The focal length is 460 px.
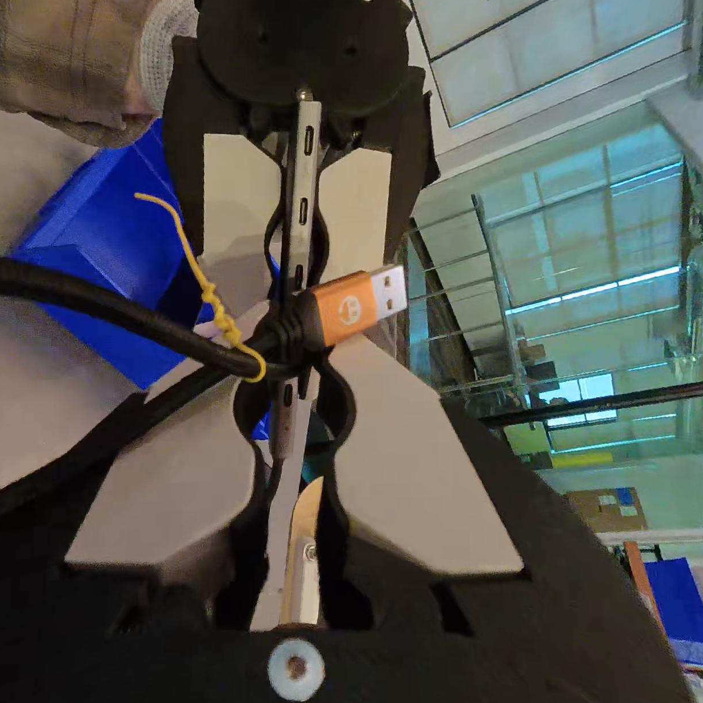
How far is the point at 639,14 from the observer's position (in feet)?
14.535

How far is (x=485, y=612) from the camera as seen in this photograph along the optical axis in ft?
0.201

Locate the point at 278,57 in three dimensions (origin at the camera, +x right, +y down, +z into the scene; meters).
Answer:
(-0.027, -0.098, 0.152)

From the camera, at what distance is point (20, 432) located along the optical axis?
1.069 ft

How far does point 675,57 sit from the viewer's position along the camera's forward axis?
15.063 feet

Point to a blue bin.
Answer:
[114, 274]

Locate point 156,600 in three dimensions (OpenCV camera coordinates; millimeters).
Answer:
(-26, 33, 57)

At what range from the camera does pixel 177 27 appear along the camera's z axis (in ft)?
0.695

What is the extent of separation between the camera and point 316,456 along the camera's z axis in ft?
6.375

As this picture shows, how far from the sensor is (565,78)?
478.9 centimetres

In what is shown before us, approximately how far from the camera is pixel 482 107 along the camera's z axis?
499.4 centimetres
